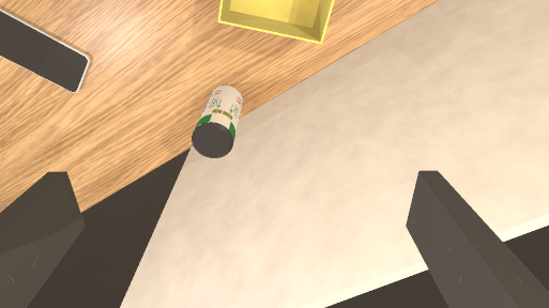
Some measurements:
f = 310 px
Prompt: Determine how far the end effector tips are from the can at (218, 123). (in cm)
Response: 28.7 cm

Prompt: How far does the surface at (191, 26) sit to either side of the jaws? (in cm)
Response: Left: 10.8 cm

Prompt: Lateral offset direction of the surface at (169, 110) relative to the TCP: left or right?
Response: Left

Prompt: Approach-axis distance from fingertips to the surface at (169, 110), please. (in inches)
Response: 15.4 in

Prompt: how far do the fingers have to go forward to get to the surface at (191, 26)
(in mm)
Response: 388 mm

